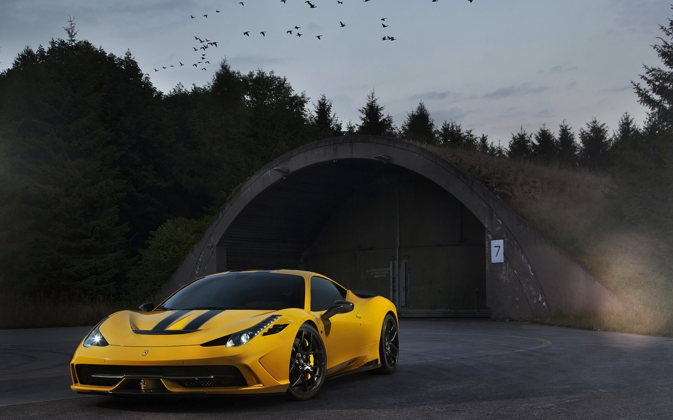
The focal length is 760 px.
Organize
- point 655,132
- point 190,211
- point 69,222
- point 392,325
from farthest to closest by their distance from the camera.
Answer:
point 190,211
point 69,222
point 655,132
point 392,325

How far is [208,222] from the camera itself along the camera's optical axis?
143 ft

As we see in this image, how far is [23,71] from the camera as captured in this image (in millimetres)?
55263

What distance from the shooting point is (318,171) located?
31.2 meters

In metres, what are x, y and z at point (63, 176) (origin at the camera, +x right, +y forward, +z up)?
(-15.71, 43.65, 1.91)

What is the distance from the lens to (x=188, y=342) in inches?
254

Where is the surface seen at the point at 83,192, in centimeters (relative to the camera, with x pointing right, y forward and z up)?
(-1449, 4353, 103)

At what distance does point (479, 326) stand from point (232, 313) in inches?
613

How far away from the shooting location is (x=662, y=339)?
14767 millimetres

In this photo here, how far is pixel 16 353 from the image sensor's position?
13059 mm

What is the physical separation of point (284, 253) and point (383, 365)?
86.7 feet

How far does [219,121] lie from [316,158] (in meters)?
46.6

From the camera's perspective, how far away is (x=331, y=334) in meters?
7.87

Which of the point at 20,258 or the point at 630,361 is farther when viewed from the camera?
the point at 20,258

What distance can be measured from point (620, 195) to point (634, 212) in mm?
1016

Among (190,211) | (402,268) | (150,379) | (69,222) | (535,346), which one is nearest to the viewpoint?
(150,379)

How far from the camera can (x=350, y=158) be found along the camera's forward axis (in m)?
28.7

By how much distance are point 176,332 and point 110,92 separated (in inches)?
2064

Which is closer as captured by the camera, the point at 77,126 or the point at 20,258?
the point at 20,258

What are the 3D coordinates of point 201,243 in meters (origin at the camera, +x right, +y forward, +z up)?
(-6.08, 34.22, -1.53)

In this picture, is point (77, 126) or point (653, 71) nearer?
point (653, 71)

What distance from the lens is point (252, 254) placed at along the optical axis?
113 feet

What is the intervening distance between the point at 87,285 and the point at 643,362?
118ft
